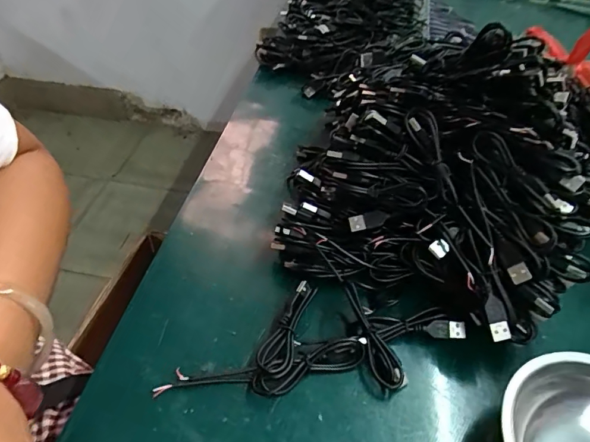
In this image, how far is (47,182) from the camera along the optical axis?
0.31 m

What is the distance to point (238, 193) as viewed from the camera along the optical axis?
17.03 inches

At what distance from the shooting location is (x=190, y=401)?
284 mm

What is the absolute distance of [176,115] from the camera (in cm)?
171.3

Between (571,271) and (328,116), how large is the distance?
326mm

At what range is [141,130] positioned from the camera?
1.75 metres

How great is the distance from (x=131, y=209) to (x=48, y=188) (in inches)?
45.41

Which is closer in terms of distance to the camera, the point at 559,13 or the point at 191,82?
the point at 559,13

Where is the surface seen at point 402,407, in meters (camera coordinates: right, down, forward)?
(0.073, 0.126, 0.298)

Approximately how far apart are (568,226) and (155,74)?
5.132 ft

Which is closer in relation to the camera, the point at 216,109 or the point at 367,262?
the point at 367,262

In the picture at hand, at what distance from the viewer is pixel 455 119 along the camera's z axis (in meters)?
0.35

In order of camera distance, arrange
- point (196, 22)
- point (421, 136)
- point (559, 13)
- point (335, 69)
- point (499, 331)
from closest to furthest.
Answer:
point (499, 331) → point (421, 136) → point (335, 69) → point (559, 13) → point (196, 22)

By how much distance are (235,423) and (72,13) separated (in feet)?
5.18

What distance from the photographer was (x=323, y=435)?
27.7 cm

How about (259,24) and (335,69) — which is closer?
(335,69)

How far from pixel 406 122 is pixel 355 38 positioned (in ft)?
1.07

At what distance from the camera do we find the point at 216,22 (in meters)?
1.34

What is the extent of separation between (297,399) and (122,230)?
118.9 centimetres

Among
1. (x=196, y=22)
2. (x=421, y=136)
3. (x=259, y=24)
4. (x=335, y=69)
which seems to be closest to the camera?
(x=421, y=136)

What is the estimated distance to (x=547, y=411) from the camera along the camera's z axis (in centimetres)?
28.4

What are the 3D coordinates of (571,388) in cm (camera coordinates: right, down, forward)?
(18.1, 11.0, 28.7)

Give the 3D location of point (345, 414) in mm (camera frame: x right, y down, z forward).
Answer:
(33, 128, 290)
